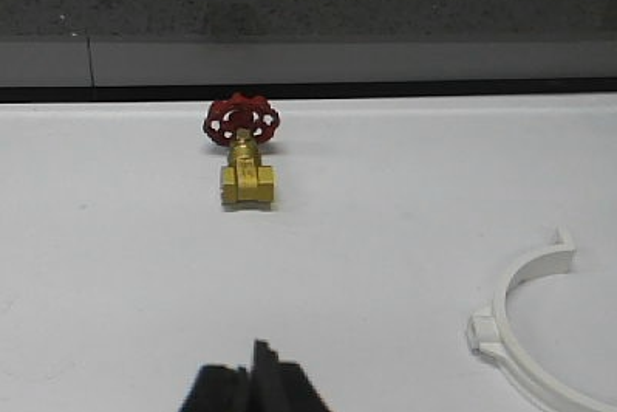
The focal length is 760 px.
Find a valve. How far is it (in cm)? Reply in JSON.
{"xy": [240, 123], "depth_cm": 51.4}
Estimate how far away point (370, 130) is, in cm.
55.6
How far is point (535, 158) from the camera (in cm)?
53.4
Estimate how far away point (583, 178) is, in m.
0.518
